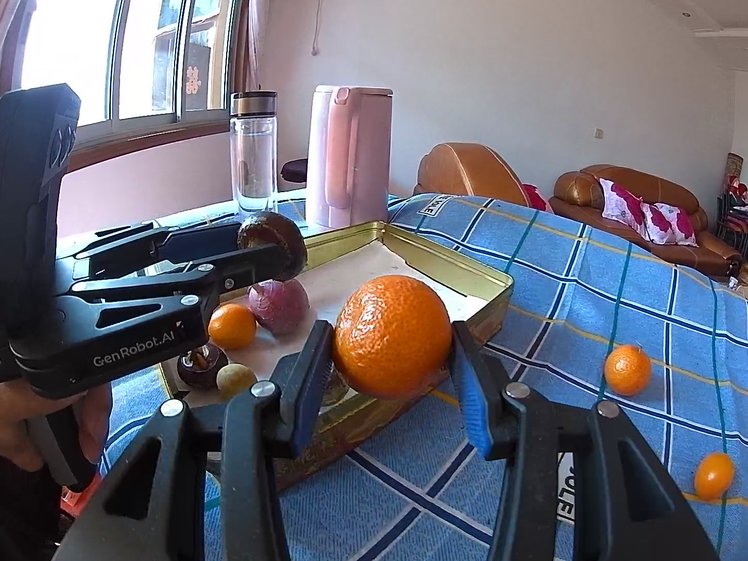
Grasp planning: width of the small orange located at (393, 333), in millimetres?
39 mm.
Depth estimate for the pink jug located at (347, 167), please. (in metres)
0.39 m.
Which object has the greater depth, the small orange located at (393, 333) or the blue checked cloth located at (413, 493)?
The blue checked cloth.
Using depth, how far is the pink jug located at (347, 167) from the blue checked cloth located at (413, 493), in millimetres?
356 mm.
